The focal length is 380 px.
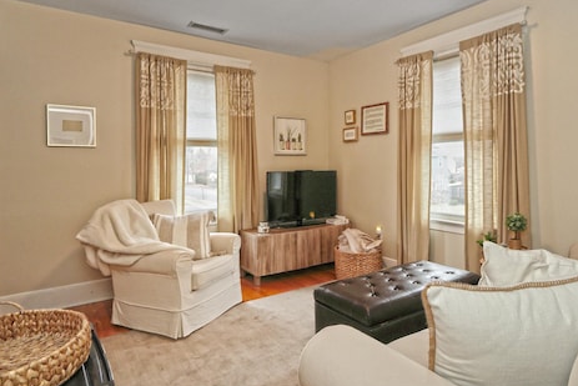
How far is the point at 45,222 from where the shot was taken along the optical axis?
3.44 metres

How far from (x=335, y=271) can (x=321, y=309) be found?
77.0 inches

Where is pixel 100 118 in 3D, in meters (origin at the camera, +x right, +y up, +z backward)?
(-1.75, 0.71, -3.60)

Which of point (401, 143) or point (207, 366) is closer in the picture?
point (207, 366)

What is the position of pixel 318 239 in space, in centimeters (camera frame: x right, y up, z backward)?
(35, -52, -436)

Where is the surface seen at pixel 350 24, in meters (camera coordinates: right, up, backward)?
(0.62, 1.69, -3.66)

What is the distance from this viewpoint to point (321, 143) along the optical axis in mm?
5022

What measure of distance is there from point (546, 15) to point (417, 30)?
125 centimetres

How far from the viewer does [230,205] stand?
14.0ft

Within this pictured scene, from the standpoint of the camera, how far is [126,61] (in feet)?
12.1

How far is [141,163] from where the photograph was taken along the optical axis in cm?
370

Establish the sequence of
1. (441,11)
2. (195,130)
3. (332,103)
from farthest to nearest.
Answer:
(332,103) > (195,130) > (441,11)

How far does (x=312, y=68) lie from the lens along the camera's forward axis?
4.90m

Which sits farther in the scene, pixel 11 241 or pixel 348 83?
pixel 348 83

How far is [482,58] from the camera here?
3.11 m

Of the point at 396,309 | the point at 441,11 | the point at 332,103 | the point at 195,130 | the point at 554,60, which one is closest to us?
the point at 396,309

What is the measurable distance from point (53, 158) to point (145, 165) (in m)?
0.75

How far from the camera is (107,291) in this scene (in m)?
3.77

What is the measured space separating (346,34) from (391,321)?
3.00 metres

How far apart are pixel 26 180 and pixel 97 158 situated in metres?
0.57

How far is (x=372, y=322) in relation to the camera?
7.11ft

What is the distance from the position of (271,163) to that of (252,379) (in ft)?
9.07
